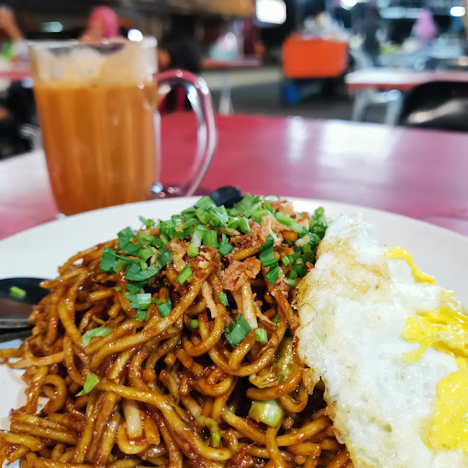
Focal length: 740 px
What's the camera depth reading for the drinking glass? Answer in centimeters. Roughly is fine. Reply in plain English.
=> Measured from the camera, the drinking glass is 47 cm away.
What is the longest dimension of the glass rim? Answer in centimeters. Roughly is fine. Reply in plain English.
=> Taking its longest dimension, the glass rim measures about 8 cm.
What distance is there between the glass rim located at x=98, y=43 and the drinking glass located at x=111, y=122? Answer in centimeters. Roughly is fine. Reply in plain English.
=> The segment joining the glass rim located at x=98, y=43 and the drinking glass located at x=111, y=122 has a length of 5 cm.
